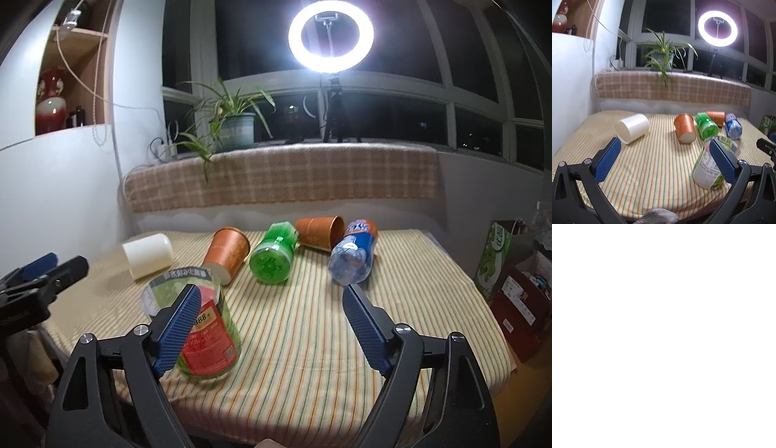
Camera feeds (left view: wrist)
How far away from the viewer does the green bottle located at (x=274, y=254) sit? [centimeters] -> Maybe 30.2 cm.
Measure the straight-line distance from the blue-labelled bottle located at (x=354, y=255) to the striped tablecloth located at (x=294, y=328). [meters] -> About 0.123 m.
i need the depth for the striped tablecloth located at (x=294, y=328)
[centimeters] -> The camera is 23.9 cm from the striped tablecloth located at (x=294, y=328).
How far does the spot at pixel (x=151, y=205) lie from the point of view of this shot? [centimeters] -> Maybe 58.9 cm.
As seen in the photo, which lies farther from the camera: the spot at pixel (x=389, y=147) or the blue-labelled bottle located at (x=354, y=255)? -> The spot at pixel (x=389, y=147) is farther.
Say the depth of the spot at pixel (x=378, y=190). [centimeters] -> Close to 45.9 cm.
